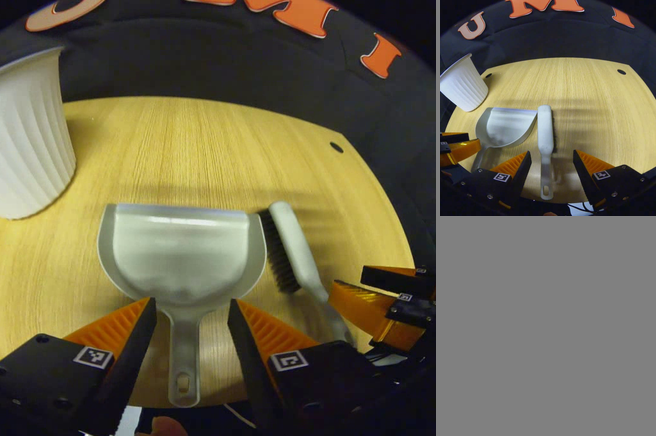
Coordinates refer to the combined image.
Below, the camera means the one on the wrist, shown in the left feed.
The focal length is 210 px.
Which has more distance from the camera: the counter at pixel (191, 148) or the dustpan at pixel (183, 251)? The counter.
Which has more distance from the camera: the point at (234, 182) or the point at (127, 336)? The point at (234, 182).
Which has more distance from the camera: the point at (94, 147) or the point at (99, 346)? The point at (94, 147).
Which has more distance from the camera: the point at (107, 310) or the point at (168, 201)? The point at (168, 201).
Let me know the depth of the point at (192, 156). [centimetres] 38.3 cm.
